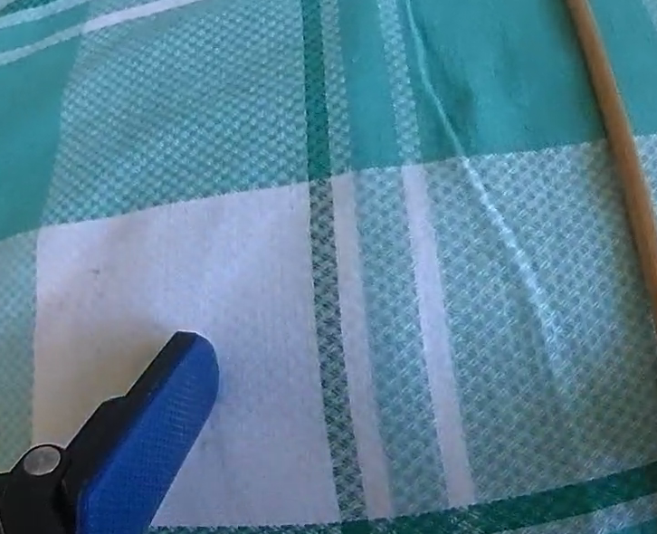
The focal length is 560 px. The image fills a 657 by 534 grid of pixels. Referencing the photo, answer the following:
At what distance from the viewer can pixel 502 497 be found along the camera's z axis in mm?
100

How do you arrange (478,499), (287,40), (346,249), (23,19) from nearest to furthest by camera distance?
(478,499), (346,249), (287,40), (23,19)

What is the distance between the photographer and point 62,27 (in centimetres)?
16.8

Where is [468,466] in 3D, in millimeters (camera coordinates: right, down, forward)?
(26, 40, 104)

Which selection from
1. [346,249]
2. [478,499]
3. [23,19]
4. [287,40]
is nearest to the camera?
[478,499]

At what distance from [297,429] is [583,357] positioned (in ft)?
0.199

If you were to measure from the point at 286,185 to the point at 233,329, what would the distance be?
3.6 cm

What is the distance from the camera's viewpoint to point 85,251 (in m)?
0.136

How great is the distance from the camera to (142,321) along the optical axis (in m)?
0.127

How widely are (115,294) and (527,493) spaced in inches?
4.01

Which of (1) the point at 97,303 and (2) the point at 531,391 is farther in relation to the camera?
(1) the point at 97,303

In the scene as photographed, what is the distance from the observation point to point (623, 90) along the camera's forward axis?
0.399 ft

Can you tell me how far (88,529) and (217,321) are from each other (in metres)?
0.060

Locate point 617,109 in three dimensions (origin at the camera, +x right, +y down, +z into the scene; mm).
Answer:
(69, -37, 118)

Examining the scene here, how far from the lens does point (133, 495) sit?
8.5 centimetres

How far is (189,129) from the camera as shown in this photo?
0.463 ft

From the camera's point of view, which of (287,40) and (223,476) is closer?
(223,476)

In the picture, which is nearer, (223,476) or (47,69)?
(223,476)

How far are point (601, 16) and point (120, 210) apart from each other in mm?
140

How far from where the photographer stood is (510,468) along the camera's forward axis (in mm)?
102

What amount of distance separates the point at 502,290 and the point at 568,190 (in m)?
0.029

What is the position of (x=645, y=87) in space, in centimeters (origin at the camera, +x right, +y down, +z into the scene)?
(8.0, -4.5, 12.1)

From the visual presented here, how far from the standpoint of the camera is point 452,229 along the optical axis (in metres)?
0.119
